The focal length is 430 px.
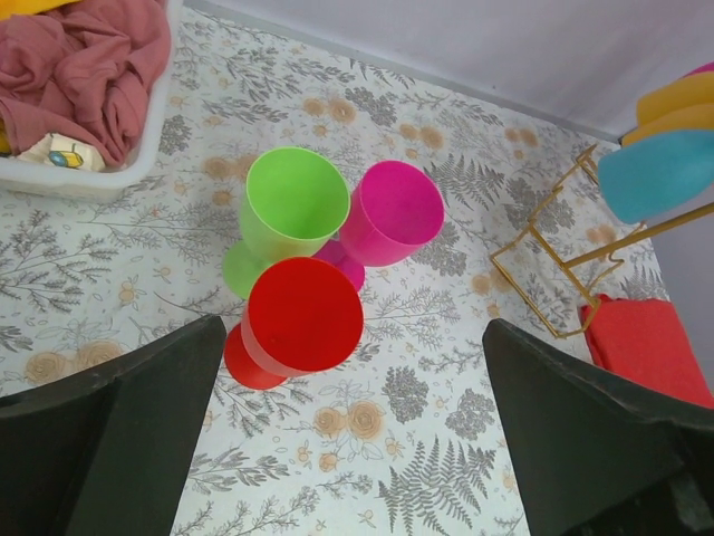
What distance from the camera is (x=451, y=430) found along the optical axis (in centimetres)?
49.7

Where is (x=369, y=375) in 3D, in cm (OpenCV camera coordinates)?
(1.2, 11.3, 48.2)

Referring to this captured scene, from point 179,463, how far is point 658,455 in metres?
0.110

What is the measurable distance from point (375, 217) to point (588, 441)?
0.370 metres

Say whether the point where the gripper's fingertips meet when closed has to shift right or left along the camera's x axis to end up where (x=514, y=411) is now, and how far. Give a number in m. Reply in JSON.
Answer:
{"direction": "right", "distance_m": 0.048}

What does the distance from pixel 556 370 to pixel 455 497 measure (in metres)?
0.437

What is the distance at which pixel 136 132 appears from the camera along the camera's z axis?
0.372 m

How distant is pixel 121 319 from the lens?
40.3cm

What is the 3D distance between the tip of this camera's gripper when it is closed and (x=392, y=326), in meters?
0.372

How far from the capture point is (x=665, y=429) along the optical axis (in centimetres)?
6.3

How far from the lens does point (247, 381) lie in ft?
1.374

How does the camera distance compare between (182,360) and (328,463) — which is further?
(328,463)

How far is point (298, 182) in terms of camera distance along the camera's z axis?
0.379 meters

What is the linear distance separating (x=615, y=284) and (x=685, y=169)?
1.142ft

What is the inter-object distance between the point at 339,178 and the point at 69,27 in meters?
0.283

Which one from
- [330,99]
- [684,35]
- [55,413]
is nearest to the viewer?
[55,413]

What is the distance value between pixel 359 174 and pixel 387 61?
235mm

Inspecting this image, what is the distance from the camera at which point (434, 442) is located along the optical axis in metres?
0.484

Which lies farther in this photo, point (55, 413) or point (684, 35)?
point (684, 35)

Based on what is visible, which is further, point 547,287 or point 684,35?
point 684,35

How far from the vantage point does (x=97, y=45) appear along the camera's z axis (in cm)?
37.3

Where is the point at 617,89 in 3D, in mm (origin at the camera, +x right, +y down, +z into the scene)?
(482, -344, 799)

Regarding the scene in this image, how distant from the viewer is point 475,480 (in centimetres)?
48.7

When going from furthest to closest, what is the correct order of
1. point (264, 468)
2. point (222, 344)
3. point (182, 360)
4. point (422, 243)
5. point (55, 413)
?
point (264, 468) > point (422, 243) > point (222, 344) > point (182, 360) > point (55, 413)

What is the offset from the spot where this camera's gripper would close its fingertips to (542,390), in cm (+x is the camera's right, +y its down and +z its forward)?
(4.8, 1.0, -4.5)

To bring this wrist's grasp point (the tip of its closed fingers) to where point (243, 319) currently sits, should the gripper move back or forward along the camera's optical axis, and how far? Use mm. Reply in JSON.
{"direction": "forward", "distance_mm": 150}

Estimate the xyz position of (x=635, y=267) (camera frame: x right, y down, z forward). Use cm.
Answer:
(48.5, -1.2, 75.4)
